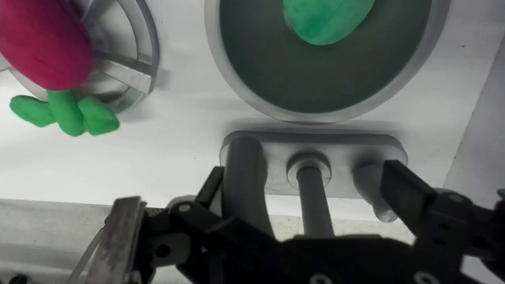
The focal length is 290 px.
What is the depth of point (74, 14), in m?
0.188
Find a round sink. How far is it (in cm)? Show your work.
Location: (315, 101)
Edge pixels: (215, 61), (424, 61)
Size in the image = 424 - 215 = 209 px
Real size ≈ 15.5 cm
Depth = focal length * real size / size in the image = 290 * 15.5 / 209 = 21.5 cm
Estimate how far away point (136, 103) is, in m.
0.249
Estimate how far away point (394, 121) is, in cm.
24.1
